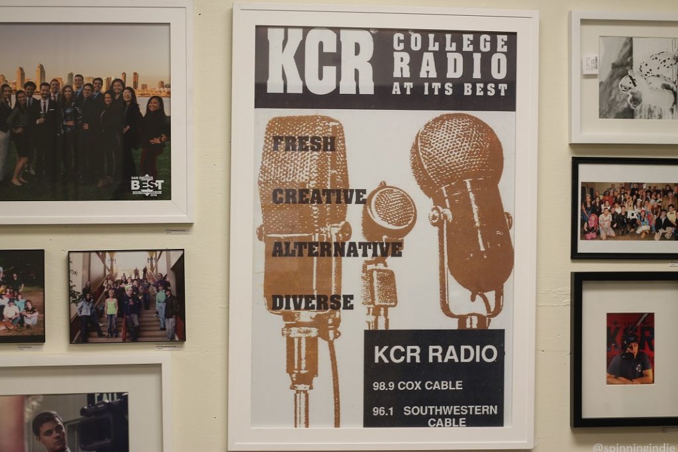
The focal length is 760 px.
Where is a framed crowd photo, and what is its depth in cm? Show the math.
Pixel: (127, 297)
Opposite edges: (68, 298), (185, 295)
Span in pixels = √((185 - 68)² + (298 - 295)²) = 117 px
Physical span ≈ 25.2 cm
Distance = focal length · physical span / span in pixels = 760 · 25.2 / 117 = 163.7 cm
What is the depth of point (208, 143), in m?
1.66
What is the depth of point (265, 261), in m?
1.66
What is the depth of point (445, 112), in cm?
167.4
